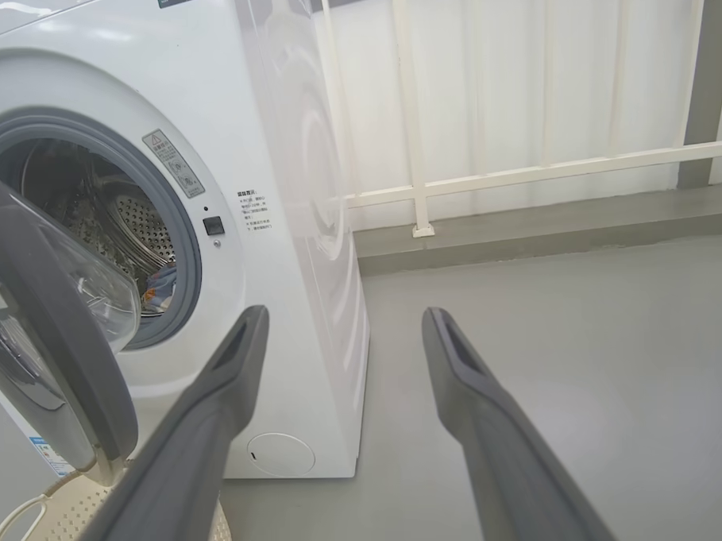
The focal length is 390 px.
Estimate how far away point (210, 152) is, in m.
0.405
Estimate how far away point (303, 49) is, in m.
0.567
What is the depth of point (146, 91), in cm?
38.8
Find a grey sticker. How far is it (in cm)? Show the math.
Position in the image: (172, 164)
Endpoints: (150, 133), (198, 195)
Size in the image = √((198 − 150)² + (195 − 133)²) = 78 px
Physical size ≈ 8.3 cm
Distance from the camera = focal length × physical size / size in the image = 390 × 8.3 / 78 = 41.5 cm
